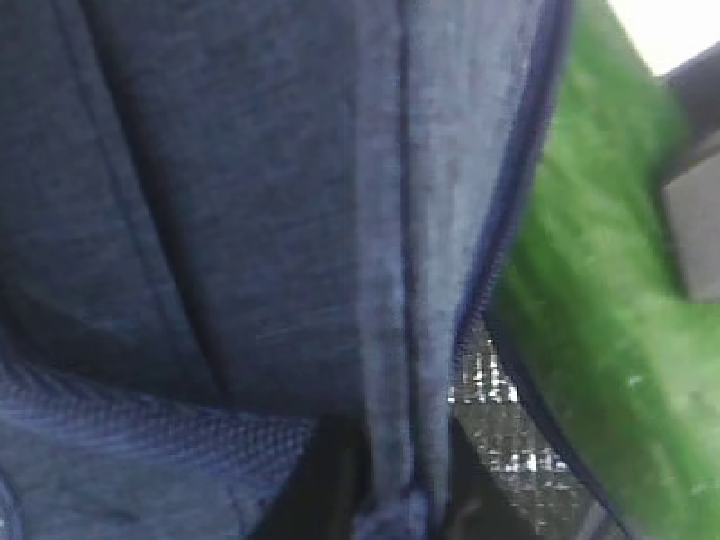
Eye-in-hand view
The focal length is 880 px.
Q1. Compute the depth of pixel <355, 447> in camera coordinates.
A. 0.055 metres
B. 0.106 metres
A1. B

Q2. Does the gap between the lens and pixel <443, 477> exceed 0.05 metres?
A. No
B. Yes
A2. B

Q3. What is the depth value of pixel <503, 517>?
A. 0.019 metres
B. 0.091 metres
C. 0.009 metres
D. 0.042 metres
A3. B

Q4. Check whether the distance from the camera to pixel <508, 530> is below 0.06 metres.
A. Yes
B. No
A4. B

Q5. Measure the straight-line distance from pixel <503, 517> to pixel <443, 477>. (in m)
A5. 0.009 metres.

